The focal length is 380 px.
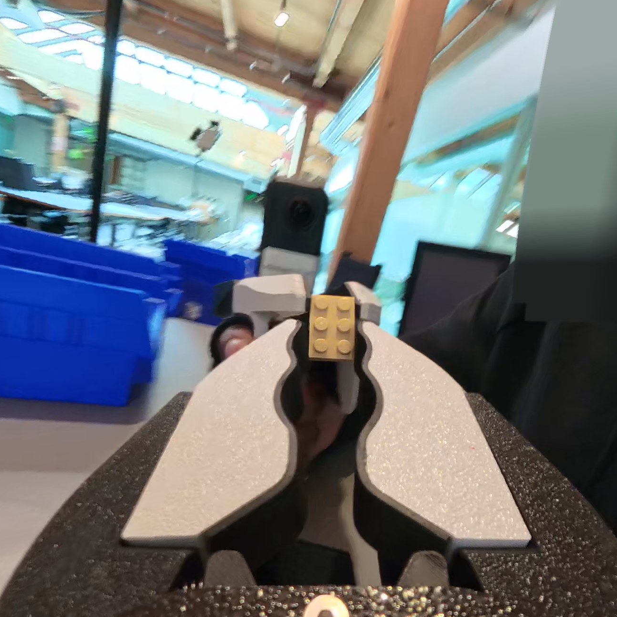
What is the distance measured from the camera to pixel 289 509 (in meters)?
0.067

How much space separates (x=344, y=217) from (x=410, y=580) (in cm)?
182.9

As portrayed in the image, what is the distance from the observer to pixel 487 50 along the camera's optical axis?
11.788 feet

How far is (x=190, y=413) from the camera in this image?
0.085 m

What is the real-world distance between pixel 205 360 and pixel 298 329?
38.0 centimetres

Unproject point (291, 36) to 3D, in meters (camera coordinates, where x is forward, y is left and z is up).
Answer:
(5.406, 0.184, 3.356)

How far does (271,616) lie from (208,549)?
0.018 metres

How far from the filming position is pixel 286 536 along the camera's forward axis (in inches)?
2.77

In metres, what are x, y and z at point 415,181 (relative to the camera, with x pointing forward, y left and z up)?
(5.006, -1.365, 1.535)

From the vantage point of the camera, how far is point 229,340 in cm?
21.4

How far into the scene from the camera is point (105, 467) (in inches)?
2.85

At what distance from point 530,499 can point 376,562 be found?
188 millimetres

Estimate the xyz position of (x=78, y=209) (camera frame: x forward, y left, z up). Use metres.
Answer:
(3.796, 2.086, 0.849)

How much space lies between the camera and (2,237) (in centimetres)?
43.8

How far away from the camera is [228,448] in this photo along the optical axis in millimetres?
76

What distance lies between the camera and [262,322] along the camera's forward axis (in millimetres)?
164
